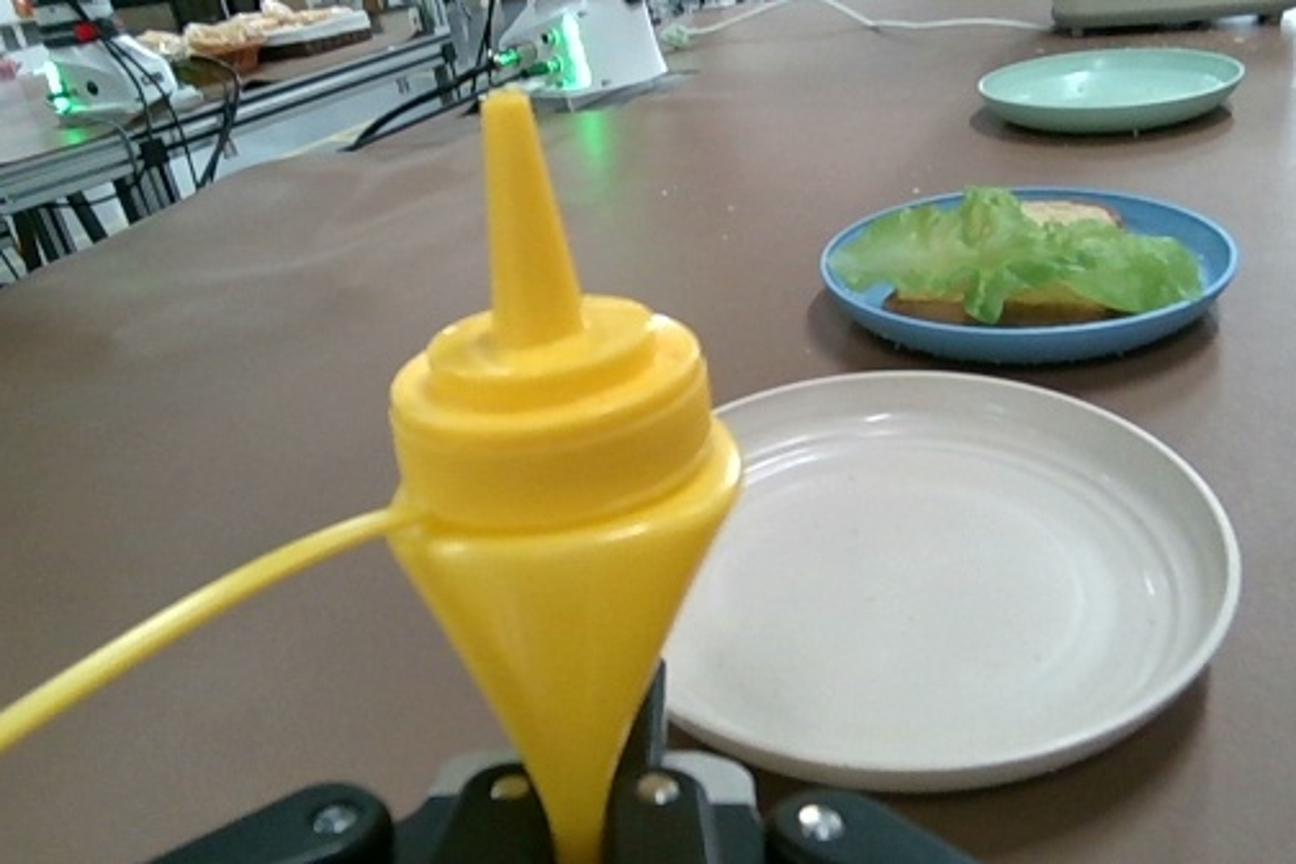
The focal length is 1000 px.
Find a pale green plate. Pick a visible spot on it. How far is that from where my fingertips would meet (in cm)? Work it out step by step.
Where the fingertips would meet: pixel (614, 716), depth ≈ 16.4 cm
Pale green plate: pixel (1197, 86), depth ≈ 78.5 cm
Forward = object depth − fingertip depth = 78.5 − 16.4 = 62.1 cm
Right of the fingertips ≈ 42.1 cm
Down from the fingertips ≈ -27.3 cm
Straight-line distance = √(forward² + right² + down²) = √(62.1² + 42.1² + (-27.3)²) = 79.8 cm
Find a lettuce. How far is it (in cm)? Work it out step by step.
Location: (978, 253)
Edge pixels: (869, 224), (1178, 303)
Span in the image = √((1178 − 869)² + (303 − 224)²) = 319 px
Physical span ≈ 14.9 cm
Distance = focal length × physical span ÷ span in the image = 1000 × 14.9 ÷ 319 = 46.7 cm
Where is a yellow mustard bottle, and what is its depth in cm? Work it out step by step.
Location: (567, 459)
Edge pixels: (402, 487), (693, 573)
Span in the image = √((693 − 402)² + (573 − 487)²) = 303 px
Physical span ≈ 3.6 cm
Distance = focal length × physical span ÷ span in the image = 1000 × 3.6 ÷ 303 = 11.9 cm
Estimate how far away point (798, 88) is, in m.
1.030
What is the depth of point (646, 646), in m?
0.118
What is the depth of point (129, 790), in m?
0.288
